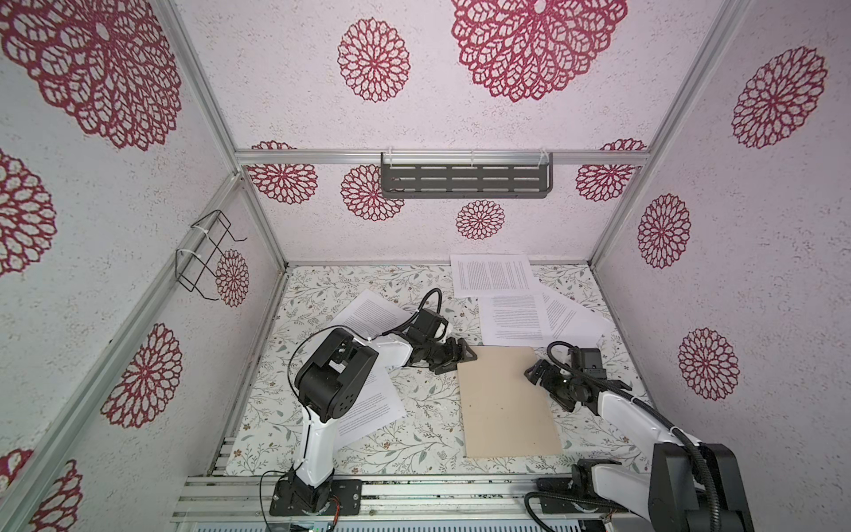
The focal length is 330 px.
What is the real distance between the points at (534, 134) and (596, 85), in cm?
17.4
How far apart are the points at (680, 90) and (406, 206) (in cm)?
78.3
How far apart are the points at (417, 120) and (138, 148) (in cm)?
61.9
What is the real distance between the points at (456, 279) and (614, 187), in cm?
58.4
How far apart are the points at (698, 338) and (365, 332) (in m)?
0.897
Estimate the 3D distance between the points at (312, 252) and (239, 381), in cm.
50.2
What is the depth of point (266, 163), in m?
0.975
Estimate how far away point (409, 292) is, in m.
1.151
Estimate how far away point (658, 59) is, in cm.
78.6
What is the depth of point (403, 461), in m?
0.807
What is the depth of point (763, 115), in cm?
65.9
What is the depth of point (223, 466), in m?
0.806
